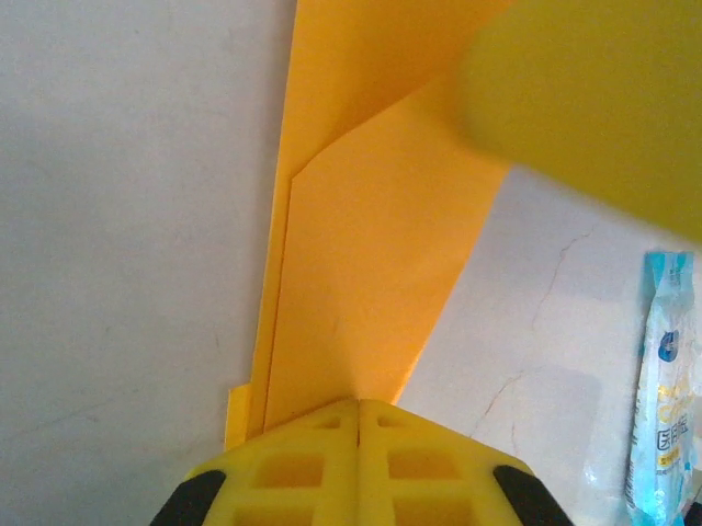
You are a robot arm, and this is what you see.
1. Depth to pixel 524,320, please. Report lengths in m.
~0.140 meters
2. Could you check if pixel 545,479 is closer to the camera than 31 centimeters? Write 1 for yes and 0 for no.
1
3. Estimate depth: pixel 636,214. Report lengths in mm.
~45 millimeters
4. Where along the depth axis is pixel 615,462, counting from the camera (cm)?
~21.7 centimeters
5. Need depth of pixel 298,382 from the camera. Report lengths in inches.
~3.2 inches
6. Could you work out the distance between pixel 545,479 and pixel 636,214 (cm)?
~15.6 centimeters
